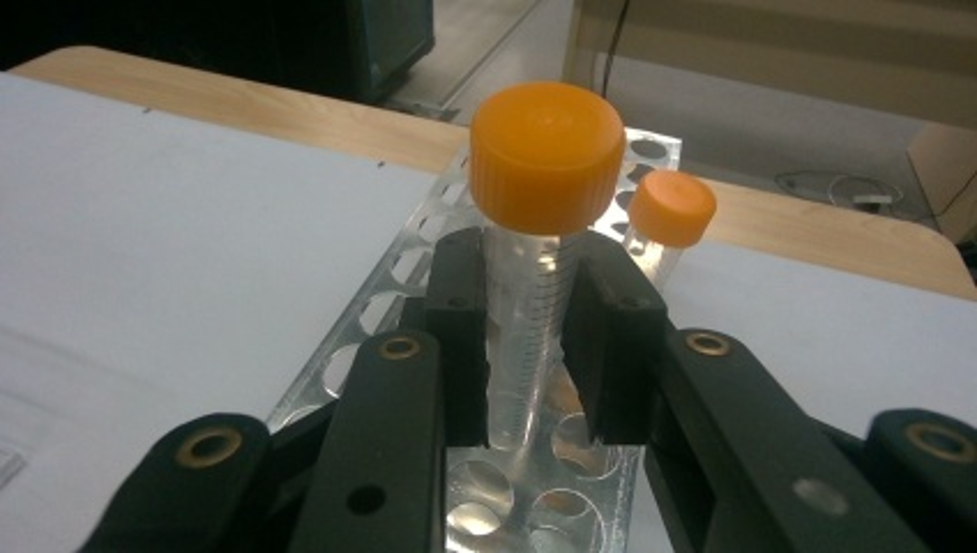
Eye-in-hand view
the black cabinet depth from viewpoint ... 141.1 centimetres.
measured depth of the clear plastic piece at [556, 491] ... 12.6 centimetres.
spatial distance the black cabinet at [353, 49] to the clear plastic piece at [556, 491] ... 151.6 centimetres.
